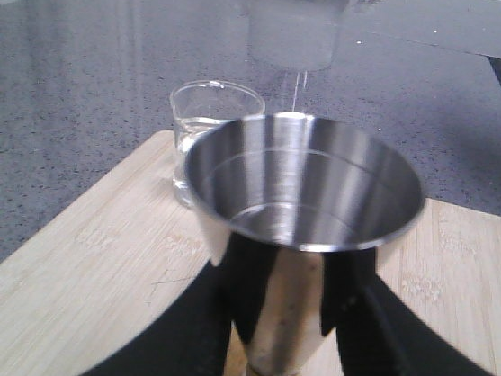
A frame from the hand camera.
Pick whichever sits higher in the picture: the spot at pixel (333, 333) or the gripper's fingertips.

In the picture, the gripper's fingertips appear higher than the spot at pixel (333, 333).

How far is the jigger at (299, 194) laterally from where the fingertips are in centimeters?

0.3 cm to the right, approximately.

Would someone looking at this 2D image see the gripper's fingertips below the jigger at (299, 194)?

Yes.

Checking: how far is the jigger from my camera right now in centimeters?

About 11.4 cm.

